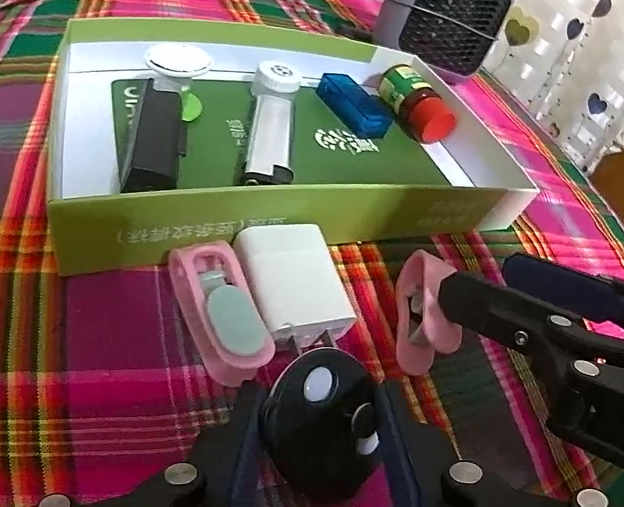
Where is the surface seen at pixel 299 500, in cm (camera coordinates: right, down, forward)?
(-0.4, 7.3, 11.1)

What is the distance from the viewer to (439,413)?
147 mm

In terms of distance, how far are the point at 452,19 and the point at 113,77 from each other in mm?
281

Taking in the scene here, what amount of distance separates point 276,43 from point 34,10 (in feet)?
0.674

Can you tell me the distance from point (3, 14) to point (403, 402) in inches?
14.76

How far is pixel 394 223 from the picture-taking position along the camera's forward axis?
0.187 meters

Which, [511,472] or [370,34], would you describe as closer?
[511,472]

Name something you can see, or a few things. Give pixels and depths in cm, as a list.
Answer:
- white charger (295,282): 13.9 cm
- pink case (222,317): 11.9 cm
- green box (157,229): 13.1 cm
- black round key fob (319,448): 10.7 cm
- pink clip (419,317): 15.7 cm

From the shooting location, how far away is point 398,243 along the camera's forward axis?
0.199 metres

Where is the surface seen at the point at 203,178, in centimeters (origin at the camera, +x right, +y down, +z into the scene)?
(-4.7, -3.3, 17.9)

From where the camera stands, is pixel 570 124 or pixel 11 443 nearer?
pixel 11 443

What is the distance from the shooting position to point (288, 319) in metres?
0.130

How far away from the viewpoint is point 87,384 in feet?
0.365

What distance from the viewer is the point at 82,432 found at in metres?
0.102

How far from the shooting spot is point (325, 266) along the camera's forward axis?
0.148 metres

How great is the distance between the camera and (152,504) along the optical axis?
2.51 inches

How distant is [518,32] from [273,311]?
0.756 metres

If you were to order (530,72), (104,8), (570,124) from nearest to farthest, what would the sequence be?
(104,8)
(530,72)
(570,124)
